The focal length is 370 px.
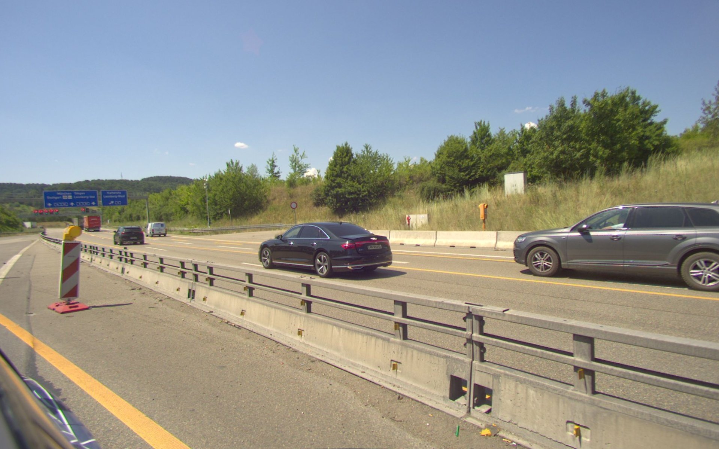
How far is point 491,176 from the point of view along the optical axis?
1593 inches

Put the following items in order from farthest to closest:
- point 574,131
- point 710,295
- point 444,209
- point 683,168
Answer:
point 444,209
point 574,131
point 683,168
point 710,295

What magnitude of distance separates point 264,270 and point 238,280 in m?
1.80

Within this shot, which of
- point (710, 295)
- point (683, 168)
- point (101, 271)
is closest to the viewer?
point (710, 295)

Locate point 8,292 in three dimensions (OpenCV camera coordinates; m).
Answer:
(-8.27, 1.61, 8.96)

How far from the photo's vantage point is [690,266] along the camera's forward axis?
23.4 feet

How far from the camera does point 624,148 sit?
2007 cm

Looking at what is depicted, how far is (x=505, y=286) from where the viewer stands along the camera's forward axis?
781cm

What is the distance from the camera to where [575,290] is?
7.38 m

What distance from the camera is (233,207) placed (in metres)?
58.3

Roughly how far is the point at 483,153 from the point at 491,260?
30.5 m

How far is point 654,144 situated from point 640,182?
18.6m

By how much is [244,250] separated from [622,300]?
1728 cm

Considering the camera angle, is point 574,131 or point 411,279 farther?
point 574,131

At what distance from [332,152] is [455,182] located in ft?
60.9

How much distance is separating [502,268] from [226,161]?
61924 mm

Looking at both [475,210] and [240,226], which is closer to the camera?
[475,210]

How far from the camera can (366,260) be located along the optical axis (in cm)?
882

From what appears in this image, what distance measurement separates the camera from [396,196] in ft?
155

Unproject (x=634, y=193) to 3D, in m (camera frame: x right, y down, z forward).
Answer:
(13.02, -1.34, 17.34)

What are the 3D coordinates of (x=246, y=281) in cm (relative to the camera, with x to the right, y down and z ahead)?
(-281, 148, 980)

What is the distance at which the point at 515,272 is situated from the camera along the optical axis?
967 centimetres

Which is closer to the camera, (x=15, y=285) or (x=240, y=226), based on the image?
(x=15, y=285)
